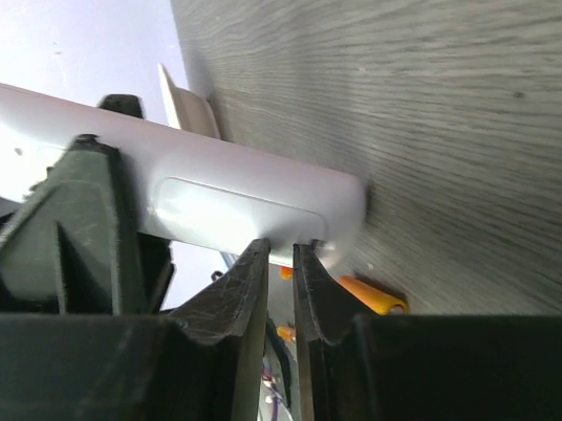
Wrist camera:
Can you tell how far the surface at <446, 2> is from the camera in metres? 0.092
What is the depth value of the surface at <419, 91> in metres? 0.110
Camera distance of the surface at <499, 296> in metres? 0.101
